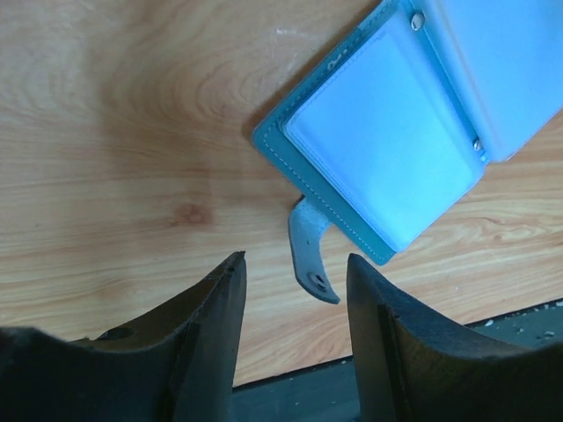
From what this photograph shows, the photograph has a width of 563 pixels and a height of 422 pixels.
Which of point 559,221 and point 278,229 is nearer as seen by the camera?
point 278,229

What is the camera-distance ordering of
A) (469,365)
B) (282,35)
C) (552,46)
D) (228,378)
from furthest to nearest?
(552,46) → (282,35) → (228,378) → (469,365)

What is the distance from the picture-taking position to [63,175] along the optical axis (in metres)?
0.137

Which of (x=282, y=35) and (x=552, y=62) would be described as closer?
(x=282, y=35)

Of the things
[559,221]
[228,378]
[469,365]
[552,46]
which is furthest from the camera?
[559,221]

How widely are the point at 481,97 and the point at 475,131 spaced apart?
17 mm

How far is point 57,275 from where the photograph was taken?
6.09 inches

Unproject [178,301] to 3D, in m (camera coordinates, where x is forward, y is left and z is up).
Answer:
(0.094, 0.025, -0.022)

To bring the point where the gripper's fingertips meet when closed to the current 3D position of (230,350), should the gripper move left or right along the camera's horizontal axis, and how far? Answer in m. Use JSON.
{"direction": "left", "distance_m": 0.020}

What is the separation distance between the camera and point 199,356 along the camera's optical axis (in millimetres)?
75

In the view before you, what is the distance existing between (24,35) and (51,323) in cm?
11.3

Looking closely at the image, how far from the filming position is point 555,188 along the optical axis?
22.5 cm

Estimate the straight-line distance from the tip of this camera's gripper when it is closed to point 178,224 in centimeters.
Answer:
5.1

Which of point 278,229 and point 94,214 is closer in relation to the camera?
point 94,214

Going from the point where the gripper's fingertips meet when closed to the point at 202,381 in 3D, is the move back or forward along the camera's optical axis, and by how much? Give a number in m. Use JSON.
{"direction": "back", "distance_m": 0.070}

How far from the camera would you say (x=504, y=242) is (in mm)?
235

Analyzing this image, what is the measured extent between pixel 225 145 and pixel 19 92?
0.067m

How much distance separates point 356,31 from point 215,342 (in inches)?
4.60

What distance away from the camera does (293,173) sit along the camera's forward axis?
0.156m

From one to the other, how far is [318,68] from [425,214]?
0.089 meters

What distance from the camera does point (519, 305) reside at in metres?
0.278

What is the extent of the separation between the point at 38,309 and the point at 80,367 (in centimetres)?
14.3

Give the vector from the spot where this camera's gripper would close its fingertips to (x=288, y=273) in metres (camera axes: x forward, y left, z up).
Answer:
(0.043, 0.002, -0.013)

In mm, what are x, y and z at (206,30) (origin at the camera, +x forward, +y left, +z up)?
(129, 25, 61)

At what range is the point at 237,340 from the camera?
12.1 cm

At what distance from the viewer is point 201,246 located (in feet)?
0.554

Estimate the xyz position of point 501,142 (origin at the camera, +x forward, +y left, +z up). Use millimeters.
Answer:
(179, -107, 33)
